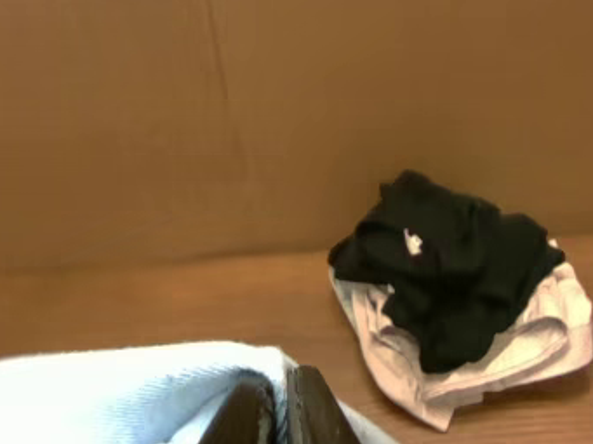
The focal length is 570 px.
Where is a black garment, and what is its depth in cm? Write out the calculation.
Pixel: (463, 284)
Edge pixels: (373, 209), (512, 322)
Span in pixels = √((512 - 373)² + (322 - 209)²) = 179 px
Actual span ≈ 19.7 cm
Distance = focal length × actual span / span in pixels = 570 × 19.7 / 179 = 62.7 cm
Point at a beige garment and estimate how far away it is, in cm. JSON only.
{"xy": [545, 347], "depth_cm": 59.5}
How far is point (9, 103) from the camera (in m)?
0.71
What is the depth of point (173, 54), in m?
0.67
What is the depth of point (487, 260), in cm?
62.3
